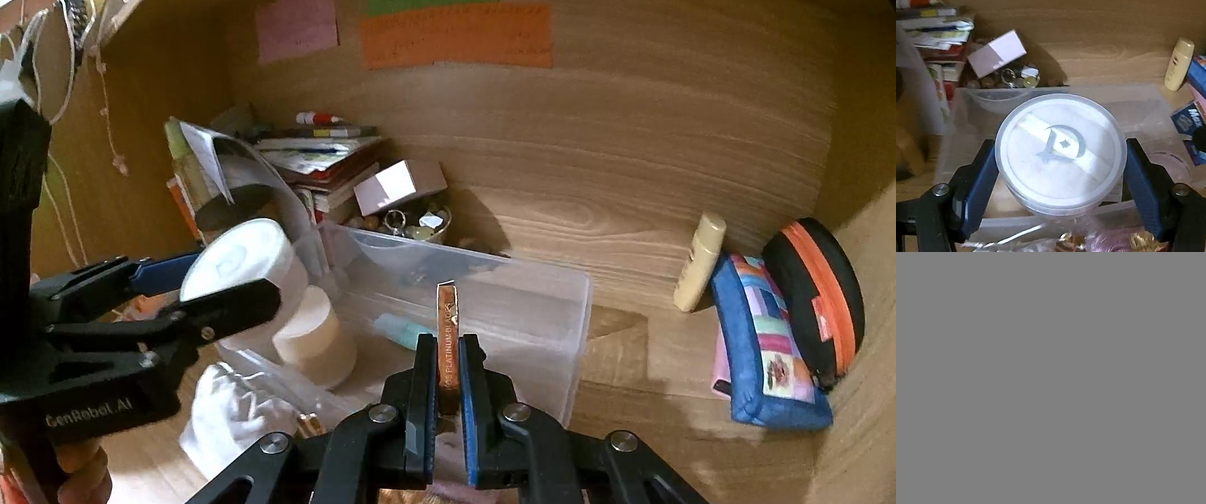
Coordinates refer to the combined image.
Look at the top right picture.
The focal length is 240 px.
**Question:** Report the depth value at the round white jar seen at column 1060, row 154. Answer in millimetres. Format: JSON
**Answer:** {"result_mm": 108}

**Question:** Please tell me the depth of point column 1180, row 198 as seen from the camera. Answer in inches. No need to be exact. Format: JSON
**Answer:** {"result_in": 3}

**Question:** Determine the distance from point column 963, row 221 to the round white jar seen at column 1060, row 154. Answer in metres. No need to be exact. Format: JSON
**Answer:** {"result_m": 0.05}

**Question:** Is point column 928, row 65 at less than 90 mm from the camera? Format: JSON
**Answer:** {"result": false}

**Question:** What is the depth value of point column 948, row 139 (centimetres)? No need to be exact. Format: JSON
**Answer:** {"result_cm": 20}

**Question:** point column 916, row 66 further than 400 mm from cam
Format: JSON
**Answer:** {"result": false}

